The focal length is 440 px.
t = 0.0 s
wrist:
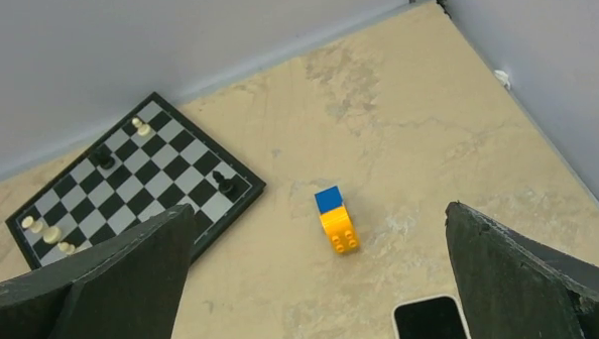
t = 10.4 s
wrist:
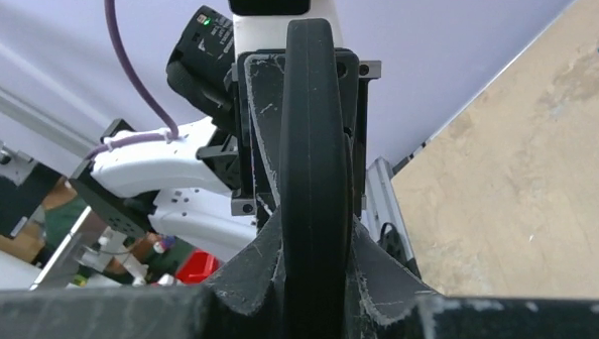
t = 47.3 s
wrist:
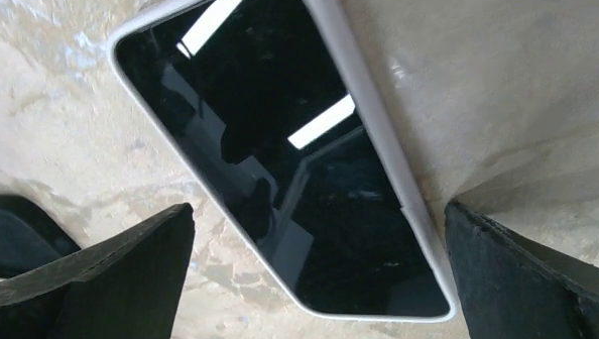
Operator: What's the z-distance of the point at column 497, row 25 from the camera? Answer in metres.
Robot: 0.100 metres.
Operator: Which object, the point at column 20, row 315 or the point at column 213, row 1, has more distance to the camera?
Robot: The point at column 213, row 1.
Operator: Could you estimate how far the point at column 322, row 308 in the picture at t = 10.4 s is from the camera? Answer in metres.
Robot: 0.096 metres.
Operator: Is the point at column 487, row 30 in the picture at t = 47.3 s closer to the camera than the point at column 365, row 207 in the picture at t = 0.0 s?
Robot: Yep.
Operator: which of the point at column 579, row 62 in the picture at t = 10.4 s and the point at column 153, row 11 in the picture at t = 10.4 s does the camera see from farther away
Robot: The point at column 153, row 11 in the picture at t = 10.4 s.
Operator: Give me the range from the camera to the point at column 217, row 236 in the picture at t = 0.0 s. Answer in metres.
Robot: 0.598 metres.
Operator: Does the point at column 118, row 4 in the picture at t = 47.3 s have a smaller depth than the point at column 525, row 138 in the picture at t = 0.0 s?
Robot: Yep.
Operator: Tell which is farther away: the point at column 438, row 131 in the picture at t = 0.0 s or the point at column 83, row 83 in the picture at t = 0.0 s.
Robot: The point at column 83, row 83 in the picture at t = 0.0 s.
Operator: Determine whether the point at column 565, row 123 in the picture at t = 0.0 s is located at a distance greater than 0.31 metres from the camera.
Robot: Yep.
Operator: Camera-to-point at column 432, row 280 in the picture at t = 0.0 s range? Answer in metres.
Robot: 0.498 metres.
